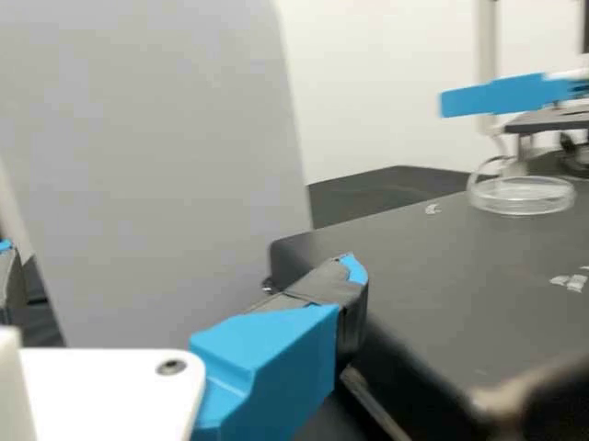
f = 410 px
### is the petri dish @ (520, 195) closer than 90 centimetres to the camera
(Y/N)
Y

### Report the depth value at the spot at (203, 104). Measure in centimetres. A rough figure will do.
39 centimetres

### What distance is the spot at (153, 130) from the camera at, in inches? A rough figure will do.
15 inches

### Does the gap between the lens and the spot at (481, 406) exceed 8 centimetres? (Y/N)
Y

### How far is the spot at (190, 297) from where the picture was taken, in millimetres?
413 millimetres

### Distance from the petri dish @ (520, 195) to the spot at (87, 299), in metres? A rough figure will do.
0.44 metres

